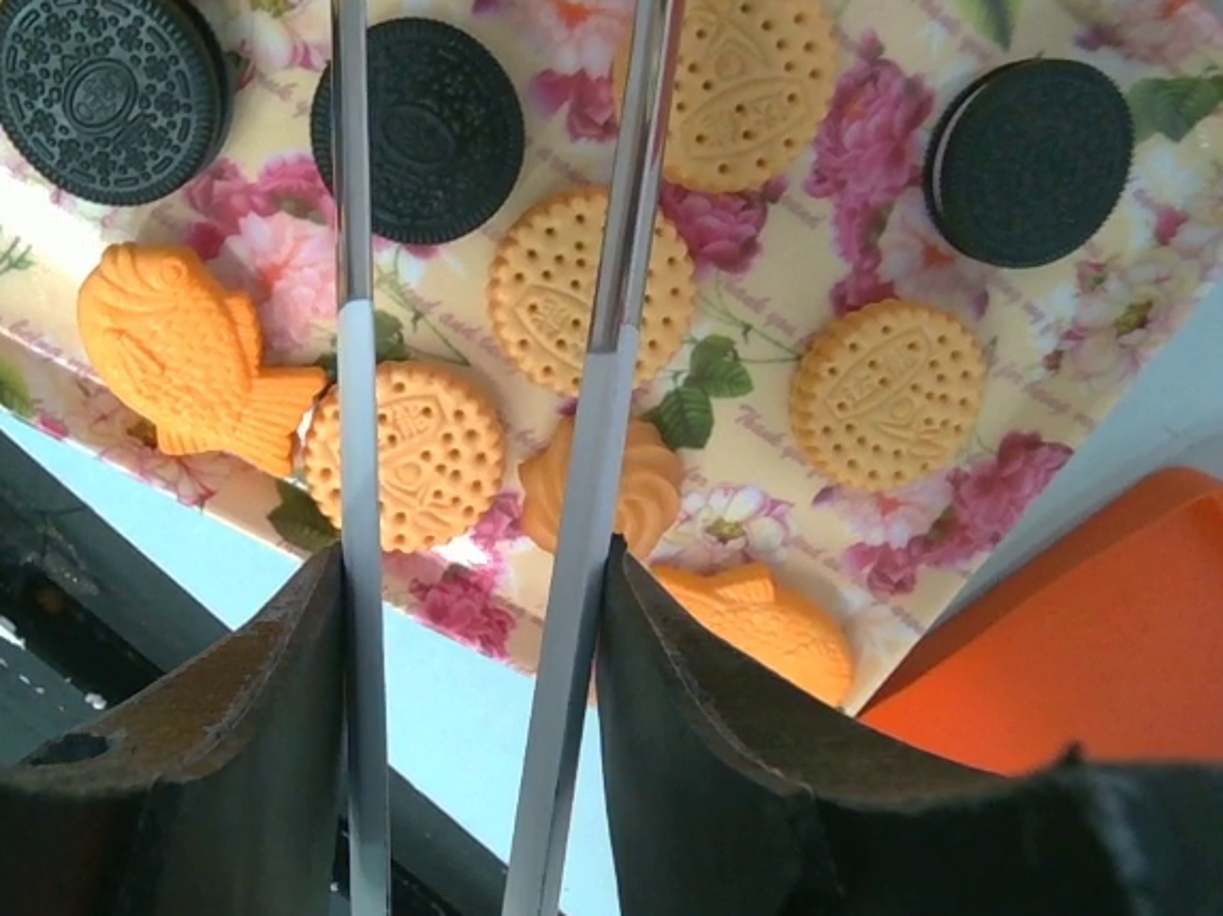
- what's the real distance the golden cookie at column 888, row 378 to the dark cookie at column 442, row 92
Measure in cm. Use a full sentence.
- The segment joining the golden cookie at column 888, row 378 and the dark cookie at column 442, row 92 has a length of 12.5 centimeters.
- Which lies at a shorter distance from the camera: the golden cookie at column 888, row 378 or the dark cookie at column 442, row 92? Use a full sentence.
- Weighing the golden cookie at column 888, row 378 against the dark cookie at column 442, row 92 for camera distance, the nearer is the dark cookie.
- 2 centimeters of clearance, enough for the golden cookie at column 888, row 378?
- No.
